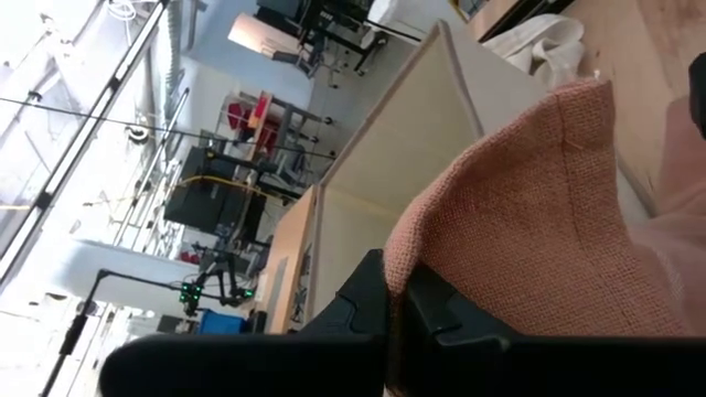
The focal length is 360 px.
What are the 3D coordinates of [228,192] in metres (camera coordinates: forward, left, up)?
(2.490, 0.884, 0.069)

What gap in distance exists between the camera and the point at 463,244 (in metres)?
0.114

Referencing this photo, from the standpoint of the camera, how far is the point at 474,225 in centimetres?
11.5

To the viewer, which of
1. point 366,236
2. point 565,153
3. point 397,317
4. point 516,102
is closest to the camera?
point 397,317

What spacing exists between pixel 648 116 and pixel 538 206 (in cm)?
32.5

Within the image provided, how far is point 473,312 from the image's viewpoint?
6.6 cm

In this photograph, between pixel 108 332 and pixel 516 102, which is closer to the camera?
pixel 516 102

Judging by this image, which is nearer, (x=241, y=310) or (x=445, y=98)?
(x=445, y=98)

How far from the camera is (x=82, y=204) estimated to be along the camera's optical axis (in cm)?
337.9

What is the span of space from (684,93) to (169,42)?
177.12 inches

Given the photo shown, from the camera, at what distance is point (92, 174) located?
11.180 ft

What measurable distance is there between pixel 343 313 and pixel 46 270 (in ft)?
13.743

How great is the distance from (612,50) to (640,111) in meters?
0.097

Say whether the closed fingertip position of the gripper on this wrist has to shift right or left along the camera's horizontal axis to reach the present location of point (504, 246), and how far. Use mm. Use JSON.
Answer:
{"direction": "right", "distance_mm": 39}

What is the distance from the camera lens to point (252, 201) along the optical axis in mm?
2514

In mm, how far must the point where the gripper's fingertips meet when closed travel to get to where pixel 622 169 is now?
349

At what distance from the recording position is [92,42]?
130.00 inches

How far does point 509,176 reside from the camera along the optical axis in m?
0.115

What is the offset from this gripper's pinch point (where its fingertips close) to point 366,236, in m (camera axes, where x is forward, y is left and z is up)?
(0.392, -0.006, -0.029)

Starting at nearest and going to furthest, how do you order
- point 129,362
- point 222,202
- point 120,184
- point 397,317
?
point 129,362, point 397,317, point 222,202, point 120,184

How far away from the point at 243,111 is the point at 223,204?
1.845 m

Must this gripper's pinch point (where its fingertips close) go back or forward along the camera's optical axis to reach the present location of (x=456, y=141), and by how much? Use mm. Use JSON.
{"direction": "forward", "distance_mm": 337}

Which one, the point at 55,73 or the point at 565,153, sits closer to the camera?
the point at 565,153

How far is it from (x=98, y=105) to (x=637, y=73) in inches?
150.56

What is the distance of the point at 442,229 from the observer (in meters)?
0.112

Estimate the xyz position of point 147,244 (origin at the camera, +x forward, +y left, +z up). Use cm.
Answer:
(365.3, 214.5, -43.2)

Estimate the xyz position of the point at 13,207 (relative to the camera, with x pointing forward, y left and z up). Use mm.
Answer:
(2919, 2822, -46)
